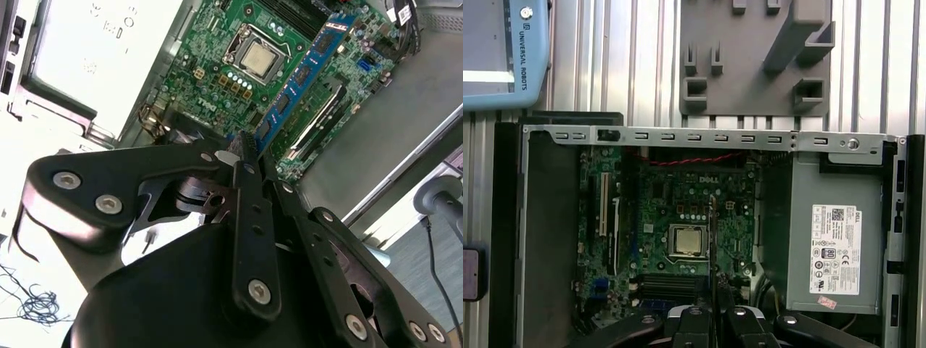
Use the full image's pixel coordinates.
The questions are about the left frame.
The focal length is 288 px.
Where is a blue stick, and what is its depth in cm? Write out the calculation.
Pixel: (311, 62)
Edge pixels: (256, 142), (346, 14)
Apparent size = √((346 − 256)² + (142 − 14)²) = 156 px
True size ≈ 7.8 cm
Depth = focal length × true size / apparent size = 288 × 7.8 / 156 = 14.4 cm
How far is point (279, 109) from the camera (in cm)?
15.9
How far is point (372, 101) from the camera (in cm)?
37.3
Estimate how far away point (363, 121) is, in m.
0.374
